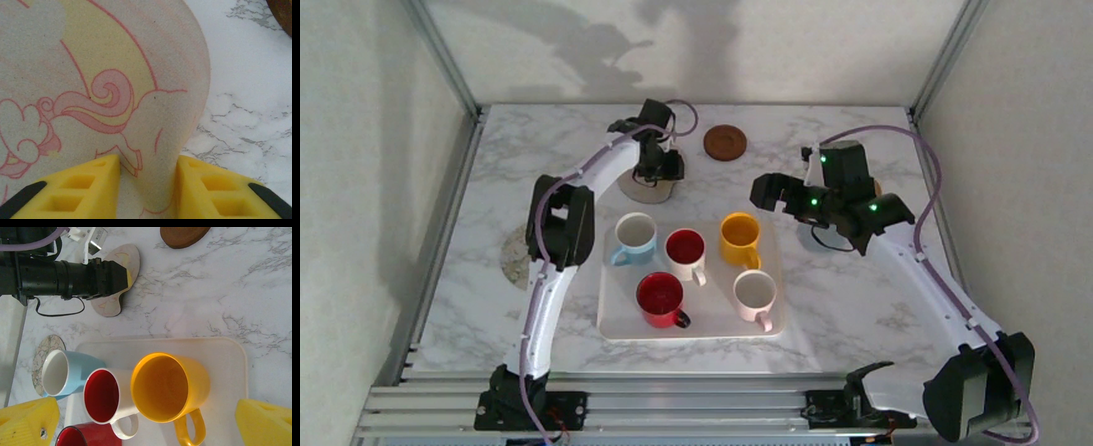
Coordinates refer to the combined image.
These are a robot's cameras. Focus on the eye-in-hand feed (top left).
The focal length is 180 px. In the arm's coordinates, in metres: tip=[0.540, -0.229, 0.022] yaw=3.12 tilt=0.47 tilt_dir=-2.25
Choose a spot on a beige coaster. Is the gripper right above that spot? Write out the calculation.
Beige coaster: at (91, 68)
Going straight down, the gripper lands at: (147, 164)
Offset right in the image ≈ -0.026 m
Offset up in the image ≈ 0.049 m
Image right, in the arm's axes = (cos(yaw), sin(yaw)) = (cos(3.12), sin(3.12)) = (-1.000, 0.022)
Image up, in the arm's axes = (-sin(yaw), cos(yaw)) = (-0.022, -1.000)
Move = offset right · image right + offset up · image up = -0.026 · (-1.000, 0.022) + 0.049 · (-0.022, -1.000) = (0.025, -0.050) m
Goal = tip + move = (0.540, -0.229) + (0.025, -0.050) = (0.565, -0.279) m
Distance to move = √(0.025² + (-0.050)²) = 0.056 m
Lined up (within 0.02 m)? 0.056 ≥ 0.02, so no
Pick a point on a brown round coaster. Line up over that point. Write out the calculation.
Brown round coaster: at (282, 13)
Going straight down, the gripper lands at: (147, 164)
Offset right in the image ≈ 0.080 m
Offset up in the image ≈ 0.082 m
Image right, in the arm's axes = (cos(yaw), sin(yaw)) = (cos(3.12), sin(3.12)) = (-1.000, 0.022)
Image up, in the arm's axes = (-sin(yaw), cos(yaw)) = (-0.022, -1.000)
Move = offset right · image right + offset up · image up = 0.080 · (-1.000, 0.022) + 0.082 · (-0.022, -1.000) = (-0.082, -0.080) m
Goal = tip + move = (0.540, -0.229) + (-0.082, -0.080) = (0.458, -0.309) m
Distance to move = √((-0.082)² + (-0.080)²) = 0.115 m
Already lined up (within 0.02 m)? 0.115 ≥ 0.02, so no
